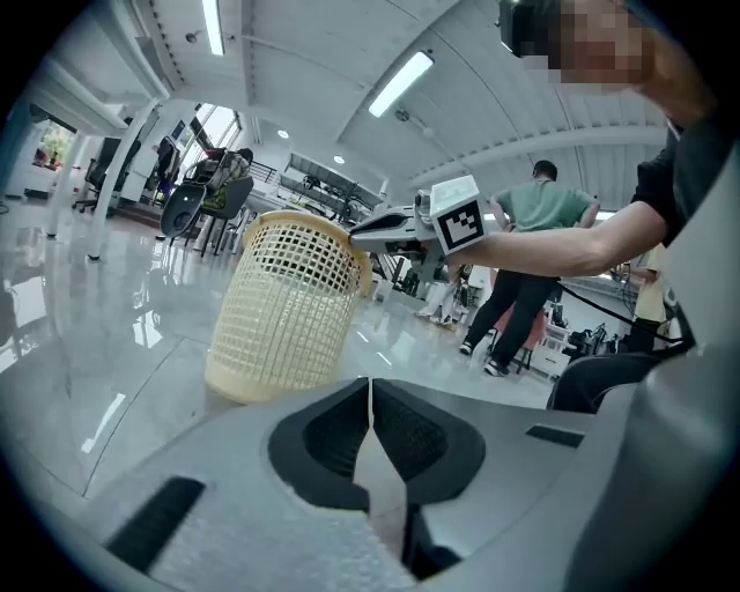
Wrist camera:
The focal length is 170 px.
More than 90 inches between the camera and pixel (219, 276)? no
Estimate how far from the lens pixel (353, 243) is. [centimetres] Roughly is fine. 26 centimetres
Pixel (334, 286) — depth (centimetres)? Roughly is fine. 27 centimetres
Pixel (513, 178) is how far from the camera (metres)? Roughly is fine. 2.24 metres
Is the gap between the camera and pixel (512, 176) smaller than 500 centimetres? yes
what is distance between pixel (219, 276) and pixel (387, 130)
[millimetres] 3402 millimetres
